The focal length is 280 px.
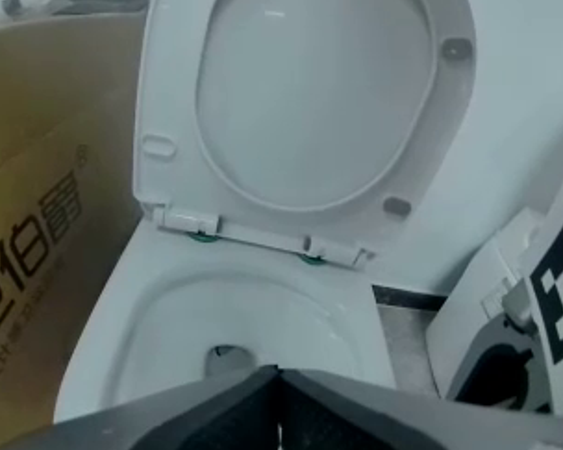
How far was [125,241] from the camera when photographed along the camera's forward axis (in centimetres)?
56.3

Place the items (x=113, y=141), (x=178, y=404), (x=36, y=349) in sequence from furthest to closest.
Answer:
(x=113, y=141)
(x=36, y=349)
(x=178, y=404)

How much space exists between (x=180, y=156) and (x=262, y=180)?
0.10m

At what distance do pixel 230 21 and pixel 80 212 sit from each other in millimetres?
333

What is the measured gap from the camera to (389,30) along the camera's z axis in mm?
253

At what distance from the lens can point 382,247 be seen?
0.39m

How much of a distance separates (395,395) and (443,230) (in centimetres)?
77.9

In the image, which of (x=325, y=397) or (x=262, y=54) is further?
(x=262, y=54)

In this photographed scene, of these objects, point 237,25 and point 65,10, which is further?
point 65,10

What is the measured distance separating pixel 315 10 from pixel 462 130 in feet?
1.59

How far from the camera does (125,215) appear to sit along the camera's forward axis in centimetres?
54.0

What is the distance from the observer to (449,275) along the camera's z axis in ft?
2.74

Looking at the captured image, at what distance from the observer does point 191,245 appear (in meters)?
0.37

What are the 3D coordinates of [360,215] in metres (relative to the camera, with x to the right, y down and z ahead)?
(0.103, -0.012, 0.361)

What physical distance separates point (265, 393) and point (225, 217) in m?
0.30

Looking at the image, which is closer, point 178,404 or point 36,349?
point 178,404

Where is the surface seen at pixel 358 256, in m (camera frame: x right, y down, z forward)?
(0.111, 0.045, 0.397)

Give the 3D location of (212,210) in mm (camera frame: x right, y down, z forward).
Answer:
(-91, -20, 360)

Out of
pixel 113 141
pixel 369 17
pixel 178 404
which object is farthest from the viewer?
pixel 113 141

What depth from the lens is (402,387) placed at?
0.71 meters

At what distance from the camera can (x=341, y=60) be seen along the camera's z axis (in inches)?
10.65

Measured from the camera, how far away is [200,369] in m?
0.41

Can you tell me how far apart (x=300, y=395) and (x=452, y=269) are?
0.92 metres
